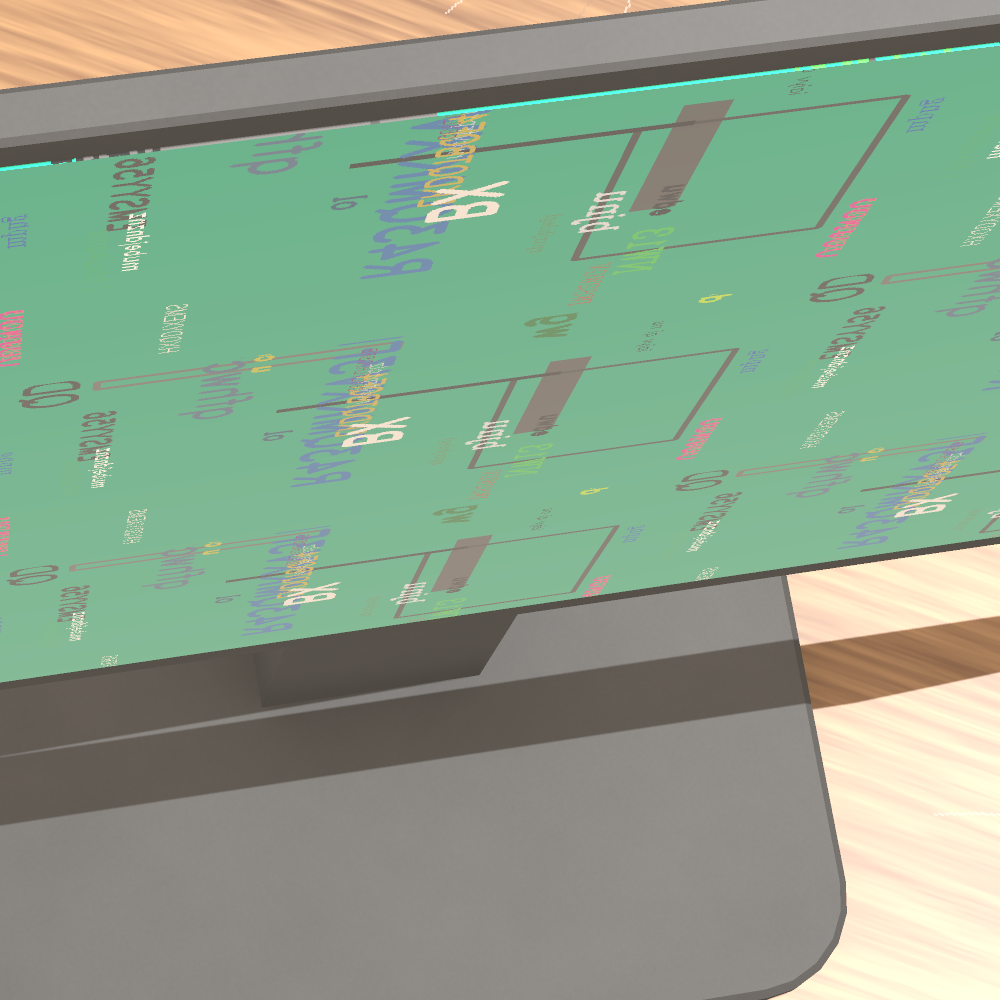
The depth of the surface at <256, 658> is 1.025 metres.
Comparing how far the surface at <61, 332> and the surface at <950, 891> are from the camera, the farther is the surface at <950, 891>.
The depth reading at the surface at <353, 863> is 1.022 metres.
